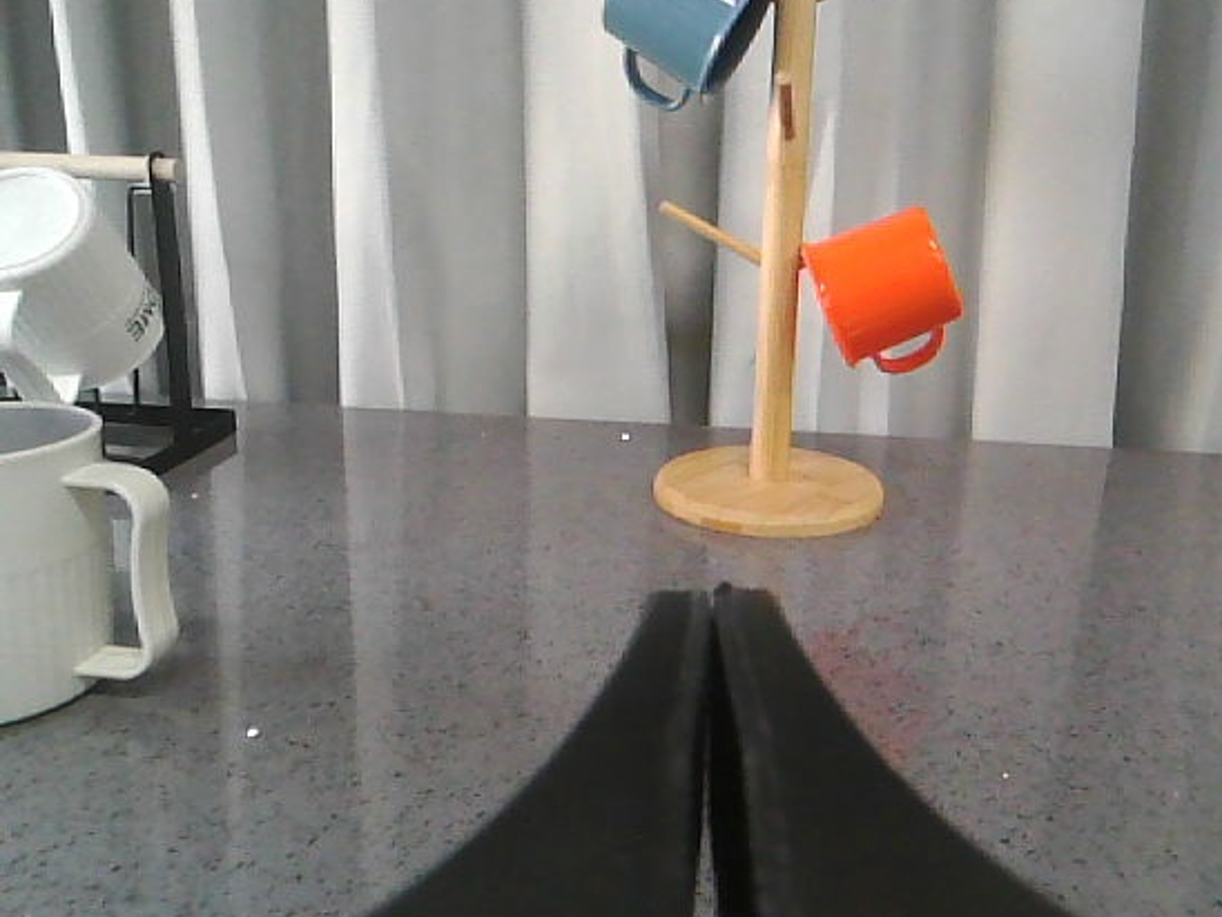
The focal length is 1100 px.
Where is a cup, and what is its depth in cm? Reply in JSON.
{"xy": [81, 320], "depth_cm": 57.7}
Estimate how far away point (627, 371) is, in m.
0.78
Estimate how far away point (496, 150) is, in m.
0.78
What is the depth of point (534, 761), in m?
0.37
